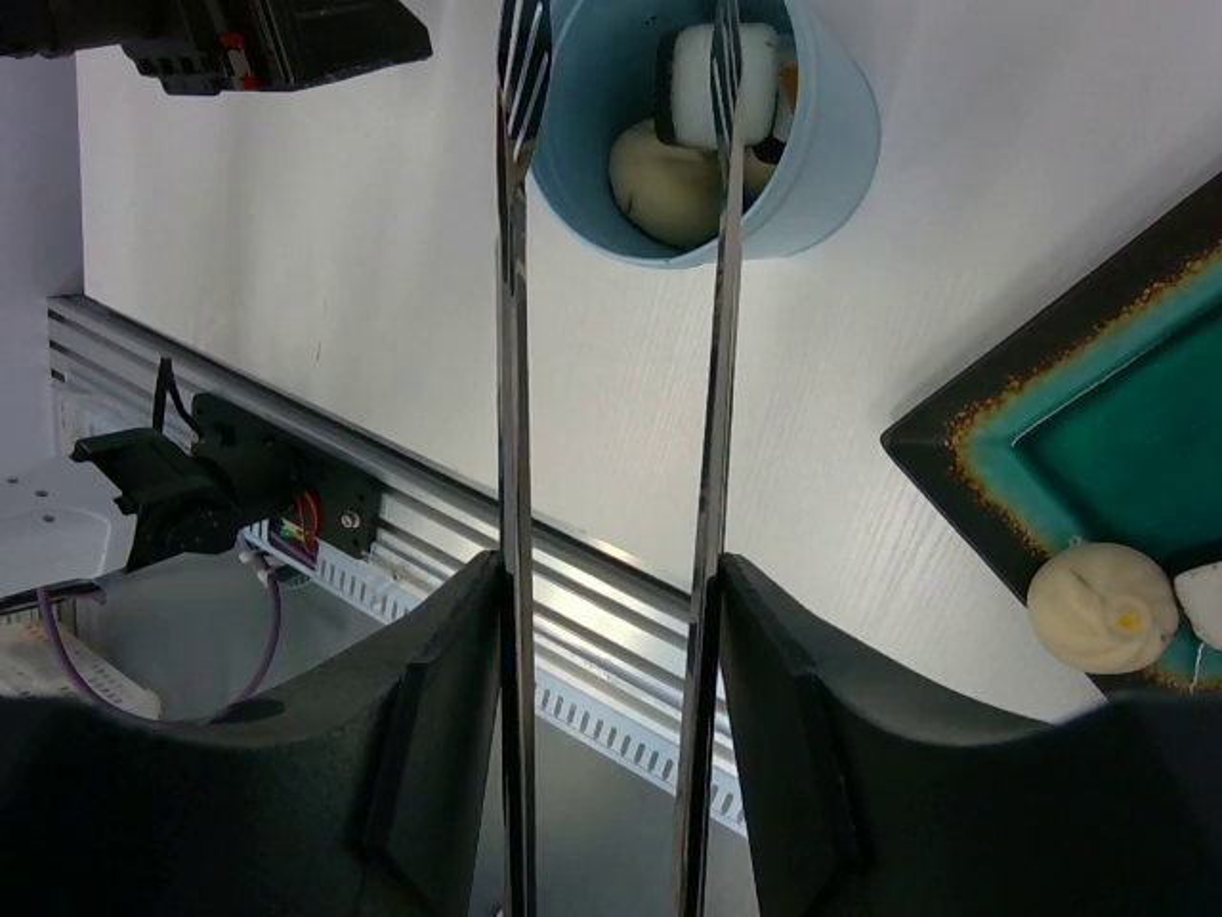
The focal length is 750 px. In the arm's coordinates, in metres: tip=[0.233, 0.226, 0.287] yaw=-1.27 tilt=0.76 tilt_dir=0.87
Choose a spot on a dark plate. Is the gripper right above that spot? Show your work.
Dark plate: pixel (1079, 430)
Spot straight below the gripper: (857, 386)
Gap right in the image ≈ 0.101 m
Gap up in the image ≈ -0.012 m
Image right, in the arm's axes = (cos(yaw), sin(yaw)) = (cos(-1.27), sin(-1.27)) = (0.296, -0.955)
Image up, in the arm's axes = (-sin(yaw), cos(yaw)) = (0.955, 0.296)
Move = gap right × image right + gap up × image up = 0.101 × (0.296, -0.955) + (-0.012) × (0.955, 0.296) = (0.018, -0.100) m
Target = tip + move = (0.233, 0.226) + (0.018, -0.100) = (0.251, 0.126) m
Length of the move = √(0.018² + (-0.100)²) = 0.102 m
Lined up (within 0.02 m)? 0.102 ≥ 0.02, so no
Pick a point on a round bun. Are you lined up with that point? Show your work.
Round bun: pixel (1100, 600)
Spot straight below the gripper: (857, 386)
Gap right in the image ≈ 0.115 m
Gap up in the image ≈ -0.080 m
Image right, in the arm's axes = (cos(yaw), sin(yaw)) = (cos(-1.27), sin(-1.27)) = (0.296, -0.955)
Image up, in the arm's axes = (-sin(yaw), cos(yaw)) = (0.955, 0.296)
Move = gap right × image right + gap up × image up = 0.115 × (0.296, -0.955) + (-0.080) × (0.955, 0.296) = (-0.042, -0.134) m
Target = tip + move = (0.233, 0.226) + (-0.042, -0.134) = (0.191, 0.092) m
Length of the move = √((-0.042)² + (-0.134)²) = 0.140 m
Lined up (within 0.02 m)? 0.140 ≥ 0.02, so no
